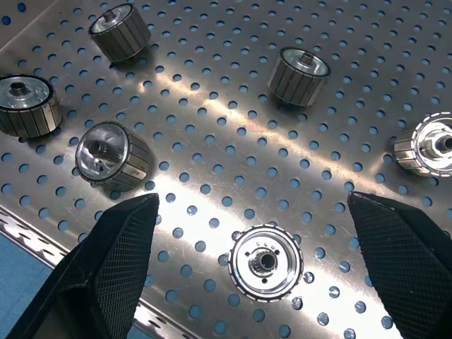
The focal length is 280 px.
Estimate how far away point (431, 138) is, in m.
0.18
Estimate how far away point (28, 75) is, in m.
0.19
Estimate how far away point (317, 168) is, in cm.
20.2
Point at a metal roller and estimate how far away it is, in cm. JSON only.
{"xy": [30, 114], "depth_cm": 17.8}
